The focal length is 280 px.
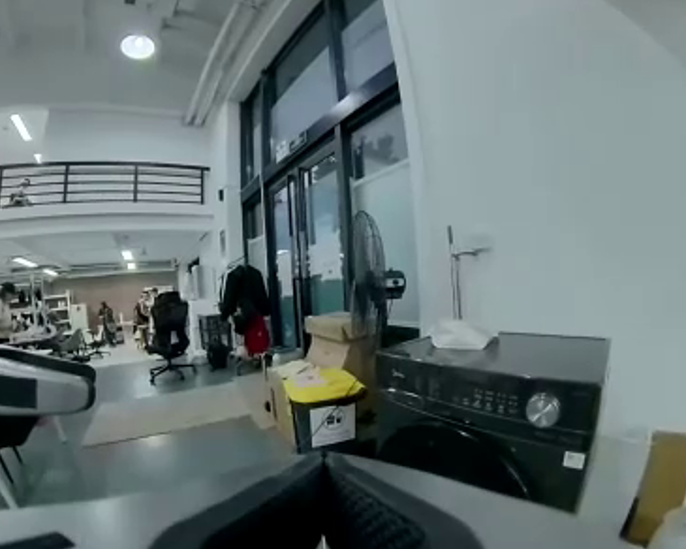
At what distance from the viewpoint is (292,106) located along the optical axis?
11.650ft

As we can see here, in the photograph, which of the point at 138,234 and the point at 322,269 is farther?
the point at 138,234

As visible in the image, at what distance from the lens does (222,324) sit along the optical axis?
431.2 cm

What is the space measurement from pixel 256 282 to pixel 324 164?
67.48 inches

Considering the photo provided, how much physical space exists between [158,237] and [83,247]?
1734 mm

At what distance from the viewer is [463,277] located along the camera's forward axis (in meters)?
1.41

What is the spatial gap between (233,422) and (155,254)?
5792 mm

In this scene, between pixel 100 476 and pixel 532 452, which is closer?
pixel 532 452

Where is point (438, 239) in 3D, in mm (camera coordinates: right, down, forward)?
(512, -192, 1500)

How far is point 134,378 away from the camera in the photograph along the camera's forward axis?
327.9cm

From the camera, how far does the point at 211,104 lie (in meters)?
4.93

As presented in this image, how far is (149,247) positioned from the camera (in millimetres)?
5860

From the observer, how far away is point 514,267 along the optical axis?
1206 millimetres

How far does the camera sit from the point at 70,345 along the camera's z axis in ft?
8.70

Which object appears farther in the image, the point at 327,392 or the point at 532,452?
the point at 327,392

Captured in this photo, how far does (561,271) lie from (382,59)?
2323mm

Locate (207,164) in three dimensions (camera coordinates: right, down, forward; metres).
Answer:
(-2.753, -2.347, 5.433)

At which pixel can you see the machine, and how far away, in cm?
[506, 410], 51.1 cm
